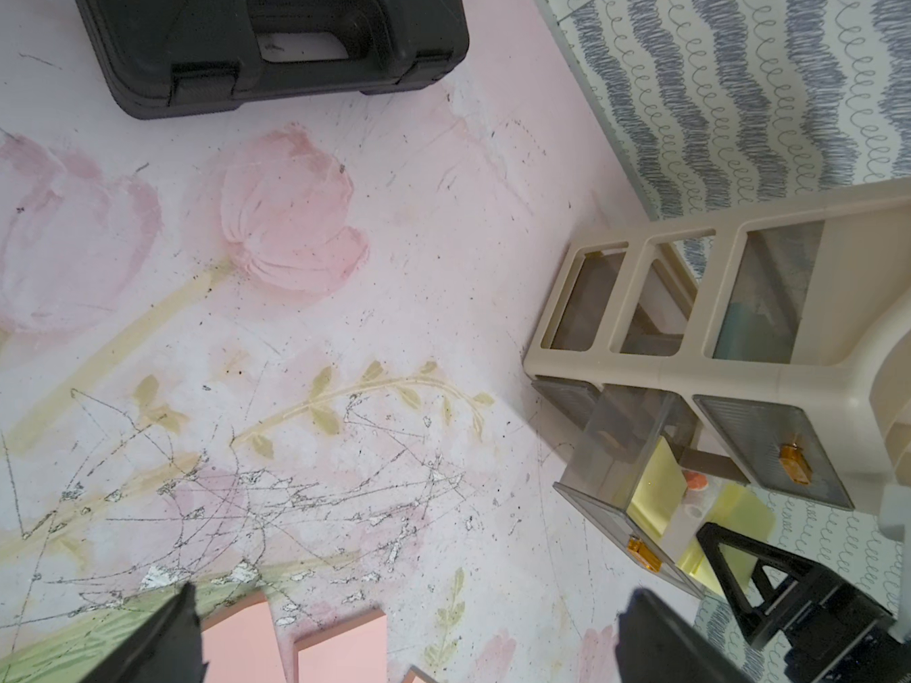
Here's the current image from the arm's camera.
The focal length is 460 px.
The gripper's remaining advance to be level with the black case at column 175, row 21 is 20 centimeters.
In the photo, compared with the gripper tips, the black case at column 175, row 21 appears higher.
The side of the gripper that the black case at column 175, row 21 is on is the left.
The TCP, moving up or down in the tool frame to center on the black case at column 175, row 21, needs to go 13 centimeters up.
